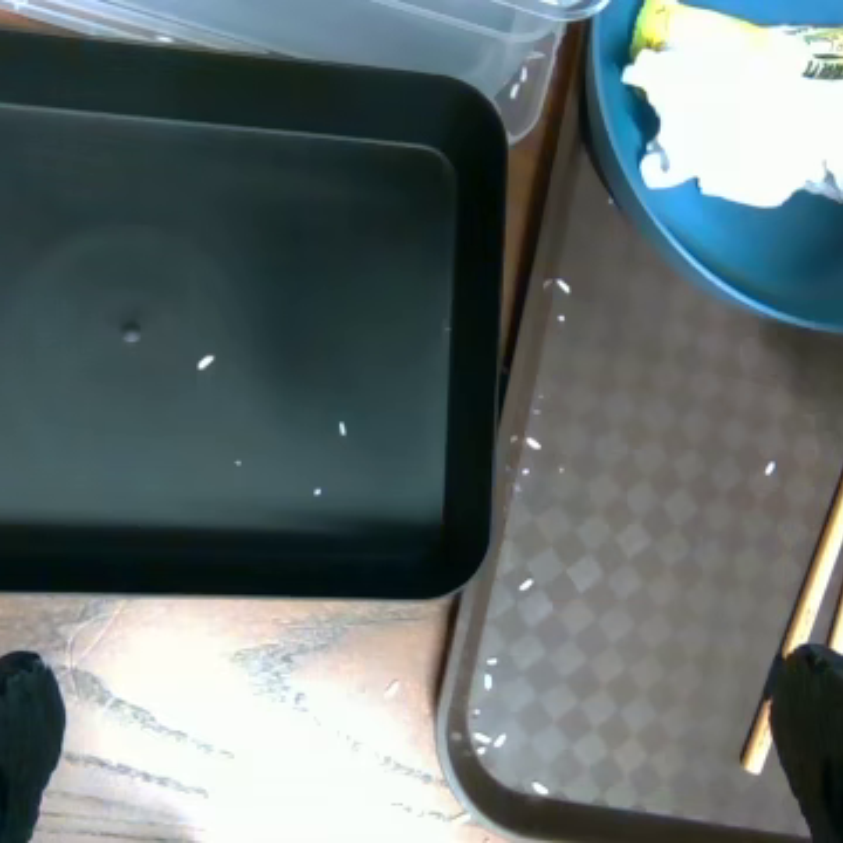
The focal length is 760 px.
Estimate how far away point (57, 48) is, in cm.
26.3
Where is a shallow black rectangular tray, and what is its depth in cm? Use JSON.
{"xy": [78, 279], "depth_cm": 29.0}
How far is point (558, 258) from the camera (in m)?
0.317
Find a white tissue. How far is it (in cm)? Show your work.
Pixel: (769, 132)
Edges: (758, 204), (783, 61)
Size in the image = √((783 − 758)² + (204 − 61)²) = 145 px
Actual size ≈ 5.5 cm
Distance from the camera = focal length × actual size ÷ size in the image = 760 × 5.5 ÷ 145 = 28.8 cm
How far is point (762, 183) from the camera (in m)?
0.306
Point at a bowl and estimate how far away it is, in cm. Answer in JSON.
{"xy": [837, 268], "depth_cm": 32.6}
